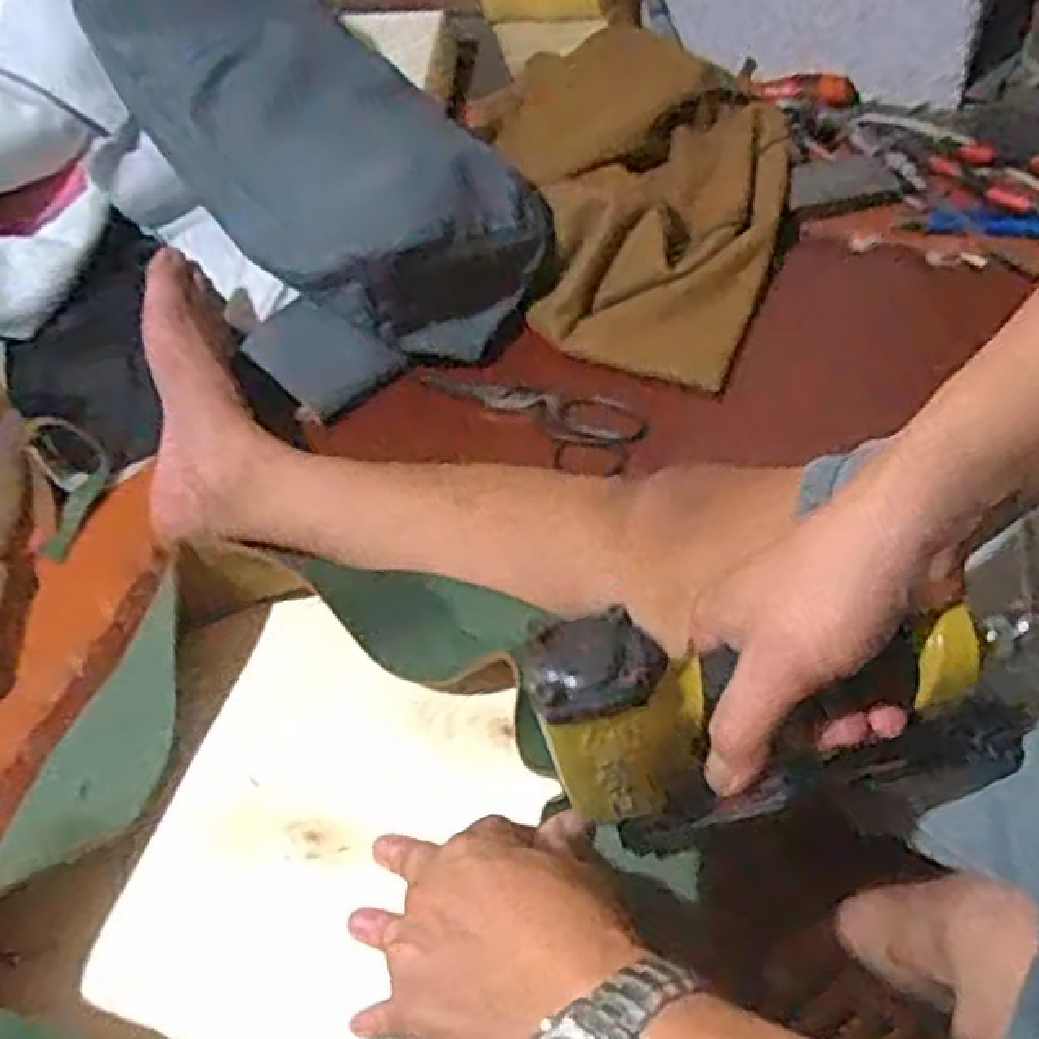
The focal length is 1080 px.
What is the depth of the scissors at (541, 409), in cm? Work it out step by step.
Edge pixels: (425, 386), (648, 423)
True size across the view ≈ 18.6 cm
Size in the image = √((648 − 425)² + (423 − 386)²) = 226 px
Depth = focal length × true size ÷ size in the image = 1080 × 18.6 ÷ 226 = 88.9 cm
